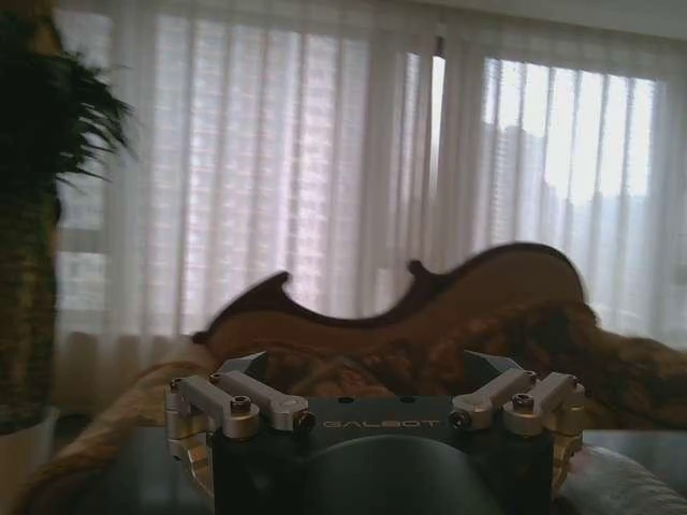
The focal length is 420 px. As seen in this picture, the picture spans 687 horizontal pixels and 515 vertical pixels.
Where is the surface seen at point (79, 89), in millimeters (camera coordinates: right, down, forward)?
(-763, -494, 1205)

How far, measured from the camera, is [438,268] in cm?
201.1

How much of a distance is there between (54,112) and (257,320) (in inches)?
33.62

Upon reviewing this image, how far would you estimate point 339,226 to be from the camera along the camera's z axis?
1983mm

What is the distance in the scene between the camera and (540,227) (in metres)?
2.13

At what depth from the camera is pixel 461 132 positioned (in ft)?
6.71

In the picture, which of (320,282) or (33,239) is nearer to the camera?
(33,239)

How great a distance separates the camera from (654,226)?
2215 millimetres

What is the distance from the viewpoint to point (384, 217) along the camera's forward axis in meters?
2.00

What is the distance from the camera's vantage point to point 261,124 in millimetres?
1914

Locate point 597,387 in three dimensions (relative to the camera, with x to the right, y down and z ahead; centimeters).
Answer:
(78.4, 39.4, 130.1)

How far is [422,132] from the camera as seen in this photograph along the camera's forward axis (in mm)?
2010

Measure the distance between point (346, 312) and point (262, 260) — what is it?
0.46 meters

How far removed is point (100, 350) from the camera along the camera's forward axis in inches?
73.35

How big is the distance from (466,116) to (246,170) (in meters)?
1.09

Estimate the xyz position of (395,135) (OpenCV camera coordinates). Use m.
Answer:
(0.237, -0.593, 1.989)

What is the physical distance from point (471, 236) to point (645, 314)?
41.93 inches

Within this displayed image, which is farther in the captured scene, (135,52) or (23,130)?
(135,52)

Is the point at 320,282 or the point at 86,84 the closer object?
the point at 86,84

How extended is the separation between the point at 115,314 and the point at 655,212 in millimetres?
2728

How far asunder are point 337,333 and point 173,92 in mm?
1299
